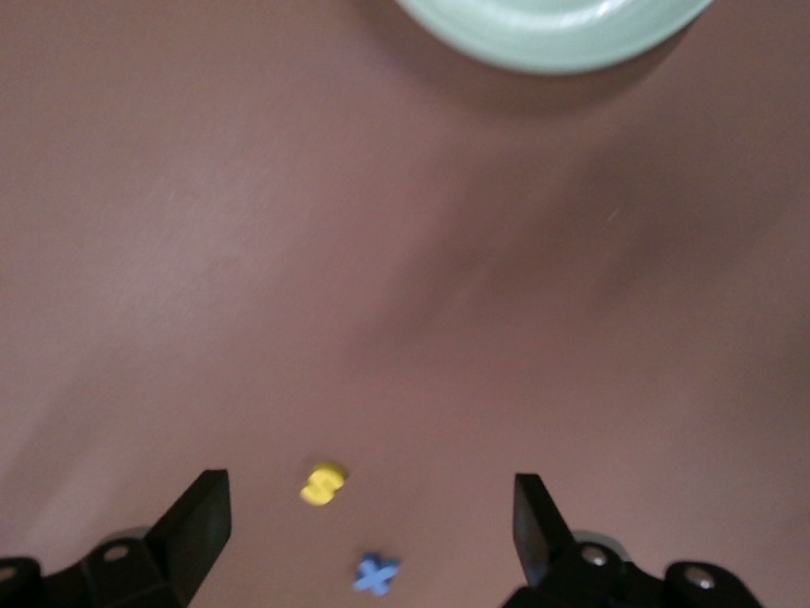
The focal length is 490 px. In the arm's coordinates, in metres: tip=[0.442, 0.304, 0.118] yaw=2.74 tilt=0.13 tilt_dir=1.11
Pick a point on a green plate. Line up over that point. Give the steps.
Green plate: at (541, 37)
Spot straight below the gripper: (389, 354)
Error right in the image ≈ 0.078 m
Error up in the image ≈ 0.168 m
Image right, in the arm's axes = (cos(yaw), sin(yaw)) = (cos(2.74), sin(2.74)) = (-0.920, 0.391)
Image up, in the arm's axes = (-sin(yaw), cos(yaw)) = (-0.391, -0.920)
Move = error right × image right + error up × image up = 0.078 × (-0.920, 0.391) + 0.168 × (-0.391, -0.920) = (-0.137, -0.124) m
New position = tip + move = (0.442, 0.304) + (-0.137, -0.124) = (0.305, 0.180) m
Distance to move = √((-0.137)² + (-0.124)²) = 0.185 m
Lined up before the move (within 0.02 m)? 0.185 ≥ 0.02, so no
